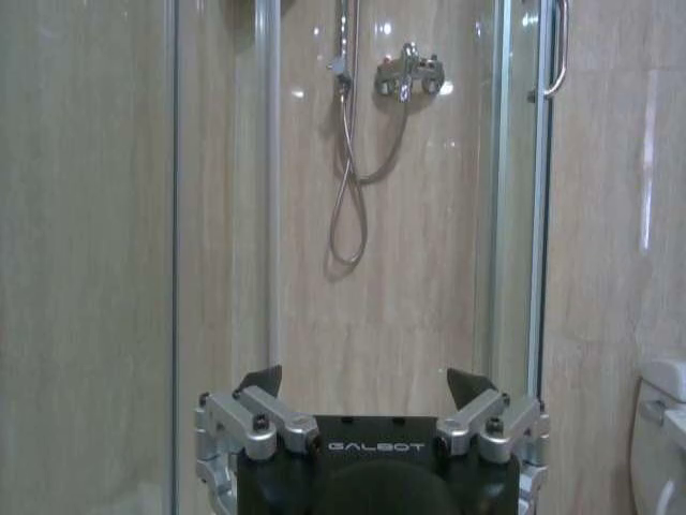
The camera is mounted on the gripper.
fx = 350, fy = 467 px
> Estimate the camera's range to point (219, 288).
Point (219, 288) sits about 111.3 cm away.
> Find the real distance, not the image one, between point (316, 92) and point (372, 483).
Somewhere around 113.4 cm.
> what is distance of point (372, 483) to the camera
The depth is 11.9 cm.
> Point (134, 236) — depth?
About 73.0 cm.
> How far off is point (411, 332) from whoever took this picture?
Looks like 109.4 cm.
